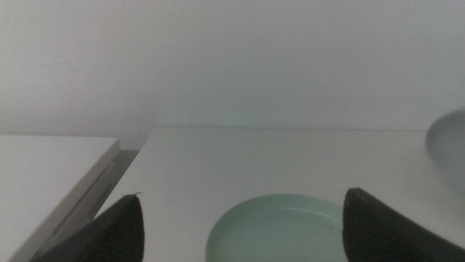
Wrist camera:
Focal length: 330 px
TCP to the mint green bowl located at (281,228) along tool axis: 21.9 cm
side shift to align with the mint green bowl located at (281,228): Right 5.4 cm
